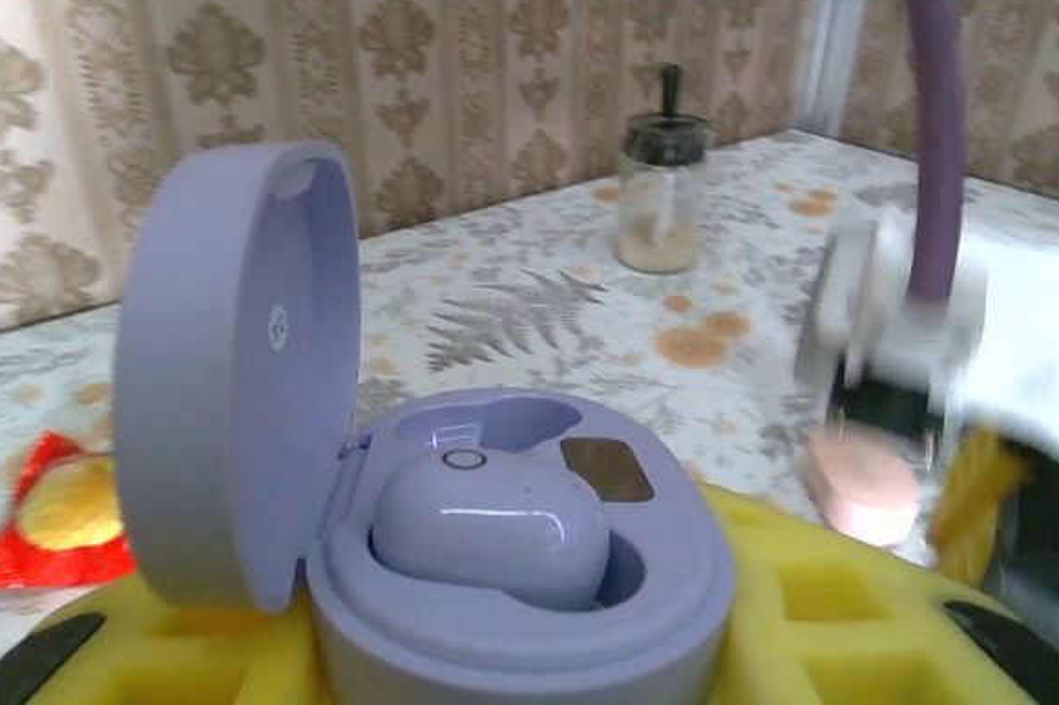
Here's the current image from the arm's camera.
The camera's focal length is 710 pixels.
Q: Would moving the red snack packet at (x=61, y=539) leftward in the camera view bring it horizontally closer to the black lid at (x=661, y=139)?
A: no
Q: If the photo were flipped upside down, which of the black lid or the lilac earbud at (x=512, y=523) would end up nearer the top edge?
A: the lilac earbud
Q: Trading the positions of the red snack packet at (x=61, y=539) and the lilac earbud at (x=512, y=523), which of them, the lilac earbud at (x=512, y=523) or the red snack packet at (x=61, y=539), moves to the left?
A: the lilac earbud
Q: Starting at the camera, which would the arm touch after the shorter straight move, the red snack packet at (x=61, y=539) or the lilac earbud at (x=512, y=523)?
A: the lilac earbud
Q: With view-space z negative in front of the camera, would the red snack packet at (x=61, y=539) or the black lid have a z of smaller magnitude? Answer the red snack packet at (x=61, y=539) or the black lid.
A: the red snack packet
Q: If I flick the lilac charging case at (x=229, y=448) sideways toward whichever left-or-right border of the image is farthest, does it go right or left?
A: right
